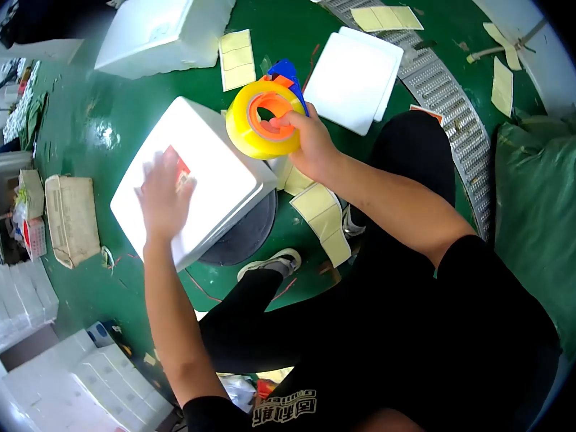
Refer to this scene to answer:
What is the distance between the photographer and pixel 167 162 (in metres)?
0.37

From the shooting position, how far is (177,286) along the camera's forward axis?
0.33 m

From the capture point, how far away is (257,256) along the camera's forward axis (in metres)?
0.90

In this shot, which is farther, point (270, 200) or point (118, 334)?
point (118, 334)

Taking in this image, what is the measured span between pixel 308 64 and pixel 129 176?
0.73 metres

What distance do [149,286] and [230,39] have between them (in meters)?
0.99

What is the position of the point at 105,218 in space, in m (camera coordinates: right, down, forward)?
(-1.166, 0.015, 1.067)

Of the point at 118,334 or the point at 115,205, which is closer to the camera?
the point at 115,205

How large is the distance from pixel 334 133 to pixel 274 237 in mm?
454

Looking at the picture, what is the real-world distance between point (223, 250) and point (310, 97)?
1.900 feet

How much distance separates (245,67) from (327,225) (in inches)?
27.96

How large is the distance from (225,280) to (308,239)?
43.0 centimetres

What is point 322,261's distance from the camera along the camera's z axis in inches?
32.66

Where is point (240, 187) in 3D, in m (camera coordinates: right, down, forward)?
(-0.079, -0.048, 0.366)

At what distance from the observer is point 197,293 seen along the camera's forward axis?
100.6 cm

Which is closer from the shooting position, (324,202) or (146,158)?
(146,158)

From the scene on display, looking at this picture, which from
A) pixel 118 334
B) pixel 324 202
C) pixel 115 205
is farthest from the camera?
pixel 118 334

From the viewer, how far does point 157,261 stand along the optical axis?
0.32 meters

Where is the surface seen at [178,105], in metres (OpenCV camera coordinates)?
(-0.211, -0.219, 0.356)

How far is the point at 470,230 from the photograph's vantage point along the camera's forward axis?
25.3 centimetres

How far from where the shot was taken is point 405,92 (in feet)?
2.15

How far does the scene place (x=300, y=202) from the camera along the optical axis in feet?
2.63

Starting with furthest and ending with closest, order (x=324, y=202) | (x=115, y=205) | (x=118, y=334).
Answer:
(x=118, y=334) → (x=324, y=202) → (x=115, y=205)
